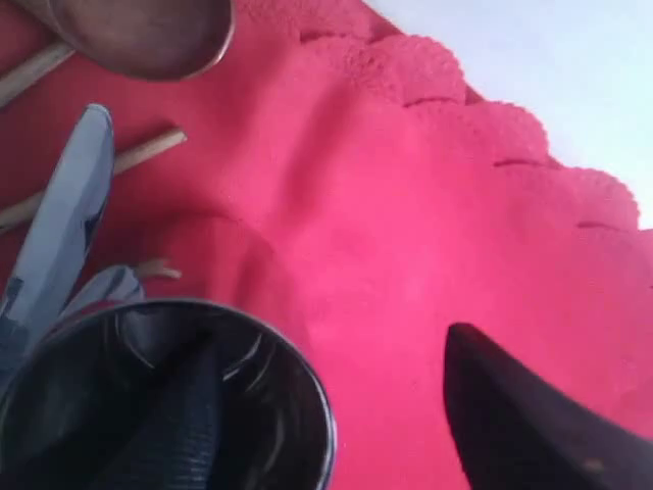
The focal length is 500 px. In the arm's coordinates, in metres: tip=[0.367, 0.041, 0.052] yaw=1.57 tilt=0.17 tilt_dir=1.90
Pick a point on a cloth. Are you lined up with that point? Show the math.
Cloth: at (345, 198)
Where the gripper would land: (299, 269)
Gap right in the picture: about 0.015 m
Gap up in the picture: about 0.026 m
Picture right, in the arm's axes = (cos(yaw), sin(yaw)) = (cos(1.57), sin(1.57)) = (0.001, 1.000)
Picture up, in the arm's axes = (-sin(yaw), cos(yaw)) = (-1.000, 0.001)
Move = gap right * picture right + gap up * picture up = 0.015 * (0.001, 1.000) + 0.026 * (-1.000, 0.001) = (-0.026, 0.015) m
Target = tip + move = (0.367, 0.041) + (-0.026, 0.015) = (0.341, 0.056) m
Distance to move = sqrt((-0.026)^2 + 0.015^2) = 0.030 m
Lined up (within 0.02 m)? 0.030 >= 0.02, so no
